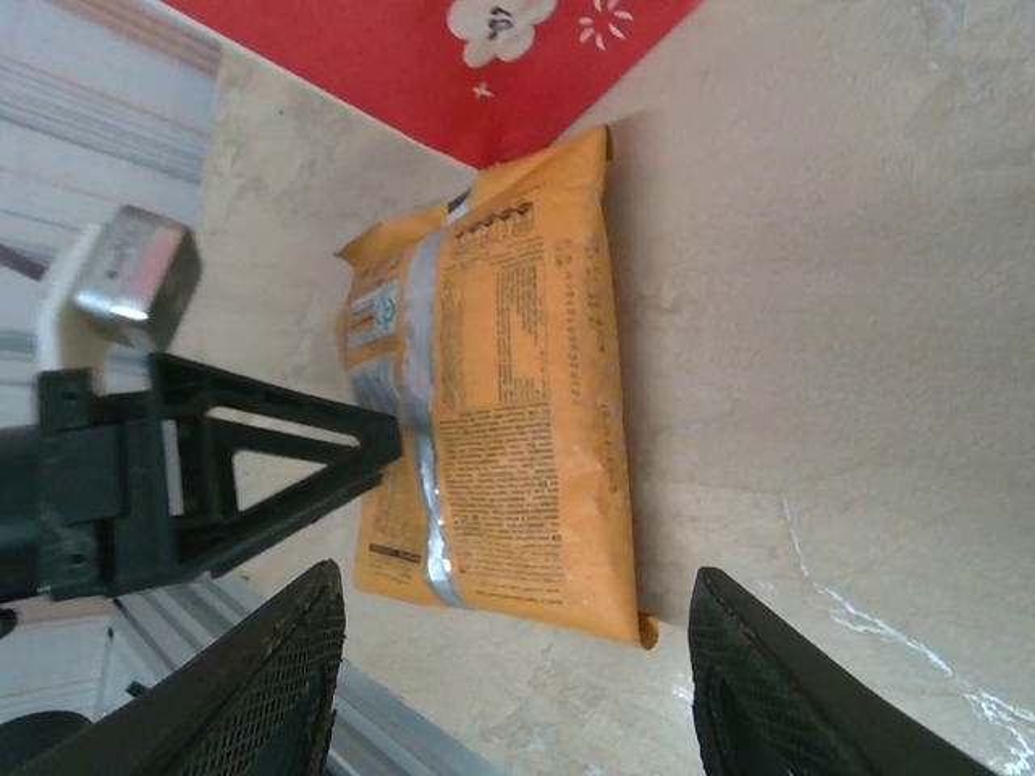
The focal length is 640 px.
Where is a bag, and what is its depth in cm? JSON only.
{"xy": [476, 327], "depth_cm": 22.8}
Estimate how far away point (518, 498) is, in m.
0.213
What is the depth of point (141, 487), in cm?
17.6
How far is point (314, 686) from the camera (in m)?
0.084
